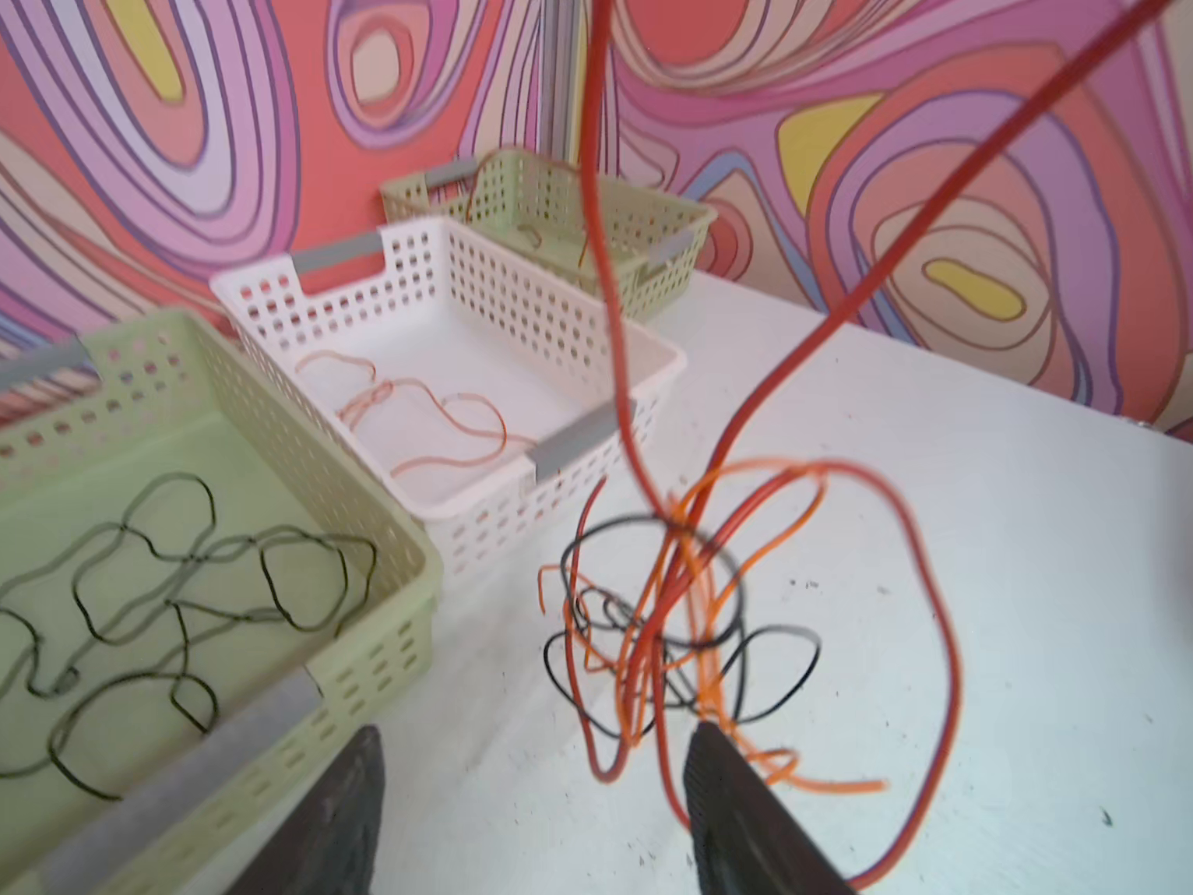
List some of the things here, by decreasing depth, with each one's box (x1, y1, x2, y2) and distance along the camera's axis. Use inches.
green plastic basket: [381, 149, 716, 320]; 26.4 in
white plastic basket: [211, 217, 686, 579]; 20.5 in
orange cord: [295, 350, 537, 477]; 16.3 in
black cord: [543, 513, 822, 741]; 12.0 in

